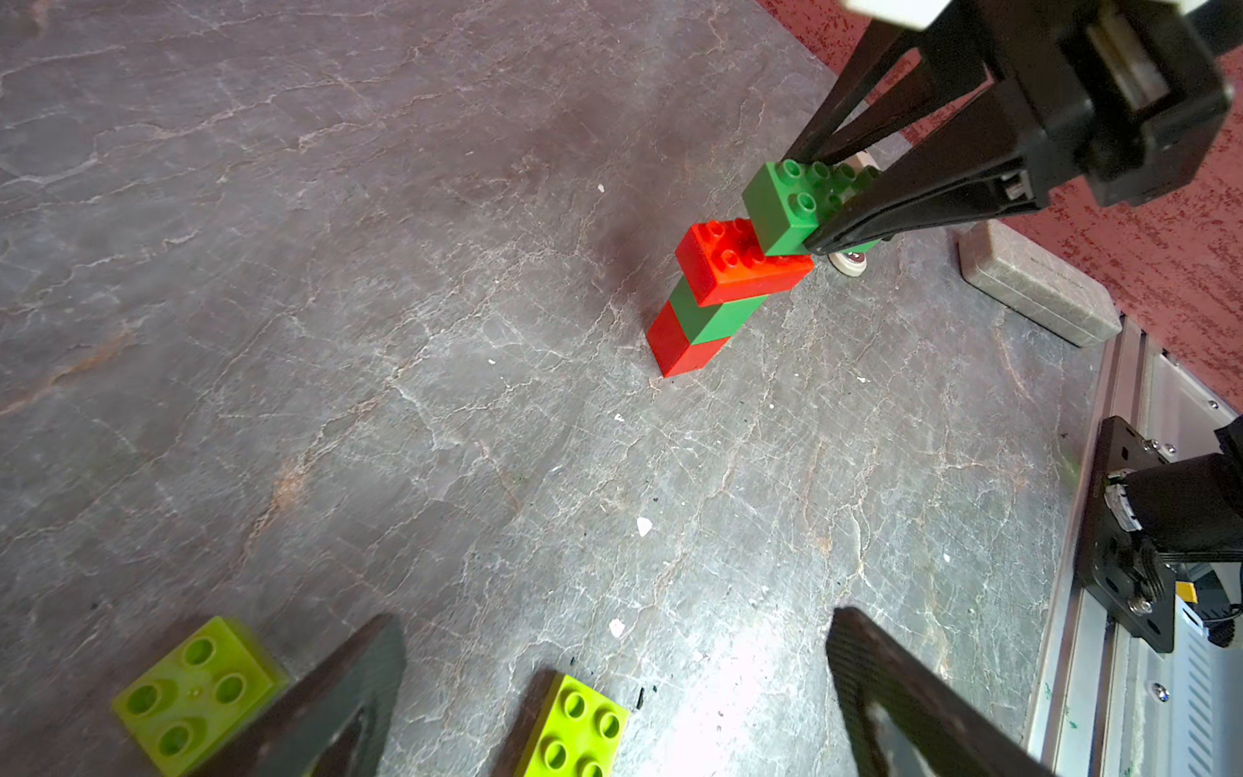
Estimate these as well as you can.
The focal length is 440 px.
The grey block @ (1034, 289) stays put; if you carried the dark green oblong brick @ (784, 202) there, would you move it right or left across the image?
right
Destination is the red oblong brick @ (736, 267). Moving the grey block @ (1034, 289) there: closer to the camera or farther from the camera?
closer
State whether the lime square brick @ (195, 687) lies to the right or left of the grey block @ (1034, 289) as seen in the image.
left
Is the lime oblong brick @ (577, 730) found to the left or right of the lime square brick @ (195, 687) in this wrist-cam image?
right
Measured against the lime square brick @ (195, 687), does the red oblong brick @ (736, 267) sit left or right in the frame?
right
Which vertical direction in the image is the lime square brick @ (195, 687) from the red oblong brick @ (736, 267)? Answer up or down.
down
